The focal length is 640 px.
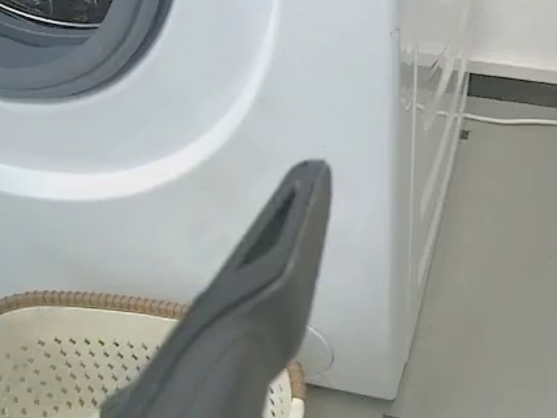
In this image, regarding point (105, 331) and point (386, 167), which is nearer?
point (386, 167)

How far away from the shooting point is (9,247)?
628mm

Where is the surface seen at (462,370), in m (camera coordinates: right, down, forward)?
(0.186, 0.166, 0.647)

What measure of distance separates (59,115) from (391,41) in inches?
10.97

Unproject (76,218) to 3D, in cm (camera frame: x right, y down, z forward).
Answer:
(-15.5, 0.5, 56.0)

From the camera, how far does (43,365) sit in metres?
0.64

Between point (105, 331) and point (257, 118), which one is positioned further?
point (105, 331)

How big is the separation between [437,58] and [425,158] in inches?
3.36

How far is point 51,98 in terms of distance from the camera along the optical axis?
0.50m

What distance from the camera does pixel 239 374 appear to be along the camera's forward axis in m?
0.08

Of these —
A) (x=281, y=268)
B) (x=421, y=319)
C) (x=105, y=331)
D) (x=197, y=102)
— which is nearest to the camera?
(x=281, y=268)

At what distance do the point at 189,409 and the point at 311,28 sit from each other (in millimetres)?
302

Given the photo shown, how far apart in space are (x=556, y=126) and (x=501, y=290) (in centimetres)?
32.2

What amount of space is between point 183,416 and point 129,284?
1.786ft

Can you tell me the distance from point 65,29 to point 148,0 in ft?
0.59

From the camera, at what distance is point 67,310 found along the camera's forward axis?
592 mm

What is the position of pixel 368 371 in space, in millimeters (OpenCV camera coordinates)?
(80, 144, 580)

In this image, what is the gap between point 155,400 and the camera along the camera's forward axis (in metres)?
0.07

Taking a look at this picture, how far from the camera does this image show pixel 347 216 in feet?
1.45

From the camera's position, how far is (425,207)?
58.2cm

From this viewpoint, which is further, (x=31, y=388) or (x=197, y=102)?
(x=31, y=388)

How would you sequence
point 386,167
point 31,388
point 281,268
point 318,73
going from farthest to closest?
point 31,388 > point 386,167 > point 318,73 > point 281,268

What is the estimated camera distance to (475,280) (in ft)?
2.36
